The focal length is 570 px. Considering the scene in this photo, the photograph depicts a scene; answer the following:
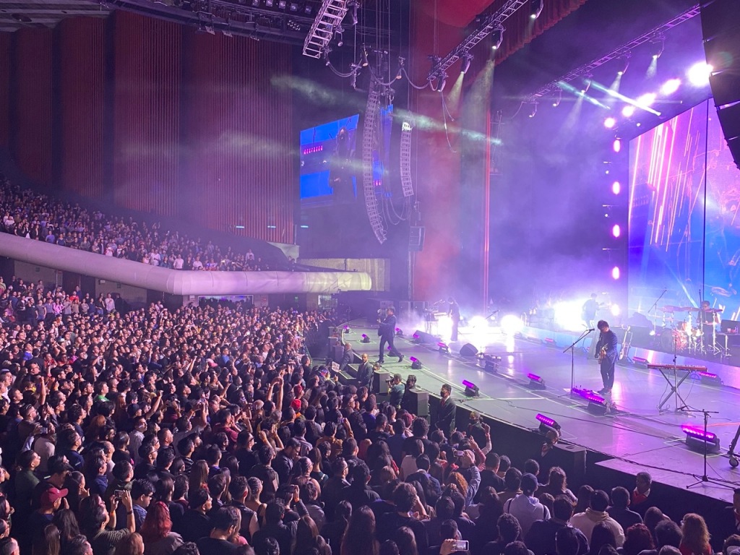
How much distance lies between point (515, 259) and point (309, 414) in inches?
550

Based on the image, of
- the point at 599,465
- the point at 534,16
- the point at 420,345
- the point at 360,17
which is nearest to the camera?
the point at 599,465

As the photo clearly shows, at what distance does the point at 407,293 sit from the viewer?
782 inches

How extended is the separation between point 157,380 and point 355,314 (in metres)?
12.7

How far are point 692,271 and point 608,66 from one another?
5.02 metres

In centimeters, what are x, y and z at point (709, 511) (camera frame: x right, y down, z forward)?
(283, 195, 480)

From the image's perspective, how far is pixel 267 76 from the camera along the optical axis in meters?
22.6

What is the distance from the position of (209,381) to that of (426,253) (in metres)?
12.4

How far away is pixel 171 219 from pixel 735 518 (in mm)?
20693

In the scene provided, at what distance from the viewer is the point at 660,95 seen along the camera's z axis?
13.4 meters

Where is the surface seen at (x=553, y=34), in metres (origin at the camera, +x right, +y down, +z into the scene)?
(4.06, -5.40, 12.76)

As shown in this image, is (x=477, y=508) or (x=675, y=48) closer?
(x=477, y=508)

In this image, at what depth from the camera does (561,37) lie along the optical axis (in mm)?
12539

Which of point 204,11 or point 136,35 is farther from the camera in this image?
point 136,35

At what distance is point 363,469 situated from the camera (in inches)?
162

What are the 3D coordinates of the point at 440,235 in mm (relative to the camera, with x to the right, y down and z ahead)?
(2303, -1382, 18797)

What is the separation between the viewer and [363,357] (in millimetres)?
9867

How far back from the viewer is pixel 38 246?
55.0 feet

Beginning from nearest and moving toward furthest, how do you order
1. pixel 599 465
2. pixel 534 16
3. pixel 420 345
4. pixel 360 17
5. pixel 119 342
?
pixel 599 465 < pixel 119 342 < pixel 534 16 < pixel 420 345 < pixel 360 17

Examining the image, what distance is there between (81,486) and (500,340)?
12.3 metres

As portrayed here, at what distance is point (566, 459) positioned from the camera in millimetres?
5816

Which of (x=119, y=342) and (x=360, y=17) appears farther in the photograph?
(x=360, y=17)

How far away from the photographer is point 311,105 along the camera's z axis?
76.2 ft
